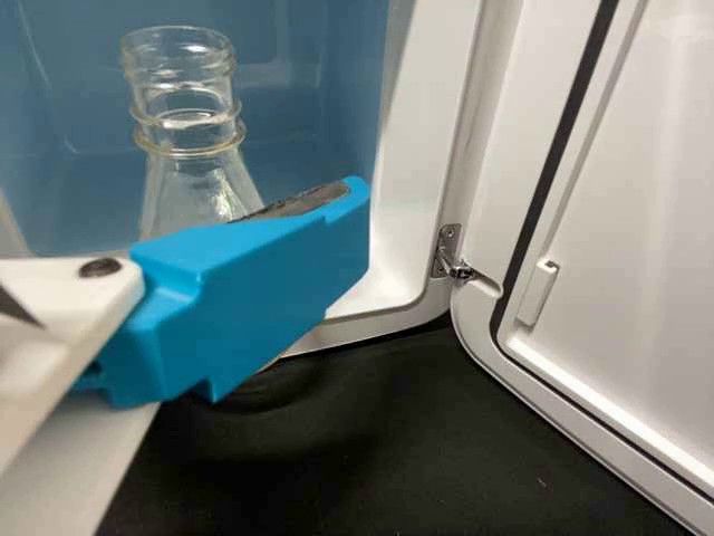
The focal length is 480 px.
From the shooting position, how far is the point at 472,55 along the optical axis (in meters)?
0.19

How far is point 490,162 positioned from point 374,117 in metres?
0.10

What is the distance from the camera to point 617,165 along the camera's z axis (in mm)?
173

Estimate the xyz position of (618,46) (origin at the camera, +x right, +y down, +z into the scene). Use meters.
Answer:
(0.084, -0.070, 0.155)

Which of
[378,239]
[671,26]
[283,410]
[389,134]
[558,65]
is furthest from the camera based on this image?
[378,239]

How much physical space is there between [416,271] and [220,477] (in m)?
0.14

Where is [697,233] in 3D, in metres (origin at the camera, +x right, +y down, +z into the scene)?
(0.114, -0.012, 0.163)

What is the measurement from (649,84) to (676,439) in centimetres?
13.7

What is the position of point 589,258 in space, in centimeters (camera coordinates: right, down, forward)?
(9.4, -0.4, 19.4)

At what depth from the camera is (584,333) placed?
0.686 feet

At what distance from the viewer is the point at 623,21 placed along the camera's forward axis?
15.2 centimetres

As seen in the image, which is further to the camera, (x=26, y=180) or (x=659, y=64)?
(x=26, y=180)

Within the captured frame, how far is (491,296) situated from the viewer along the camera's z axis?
0.767 feet

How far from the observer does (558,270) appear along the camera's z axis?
0.678 feet

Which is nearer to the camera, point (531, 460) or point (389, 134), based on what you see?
point (531, 460)

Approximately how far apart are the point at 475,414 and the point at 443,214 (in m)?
0.10

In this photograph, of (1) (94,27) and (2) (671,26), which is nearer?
(2) (671,26)

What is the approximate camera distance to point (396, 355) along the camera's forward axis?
0.27 metres

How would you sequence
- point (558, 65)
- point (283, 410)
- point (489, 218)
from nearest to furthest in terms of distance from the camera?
point (558, 65) < point (489, 218) < point (283, 410)

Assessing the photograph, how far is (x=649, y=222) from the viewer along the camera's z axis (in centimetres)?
17.3

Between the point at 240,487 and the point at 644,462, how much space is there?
0.17 metres

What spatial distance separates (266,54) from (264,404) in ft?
0.81

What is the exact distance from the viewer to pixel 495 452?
232 mm
